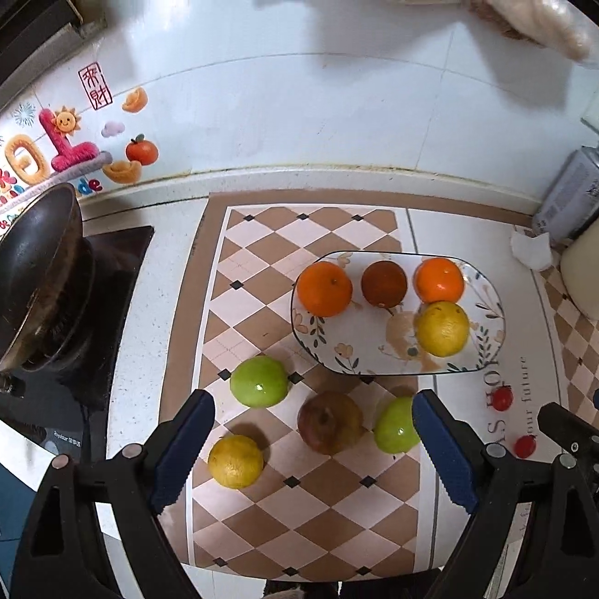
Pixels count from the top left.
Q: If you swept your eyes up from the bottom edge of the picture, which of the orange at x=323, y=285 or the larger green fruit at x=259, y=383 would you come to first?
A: the larger green fruit
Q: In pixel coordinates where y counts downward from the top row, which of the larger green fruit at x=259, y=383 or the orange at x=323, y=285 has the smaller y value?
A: the orange
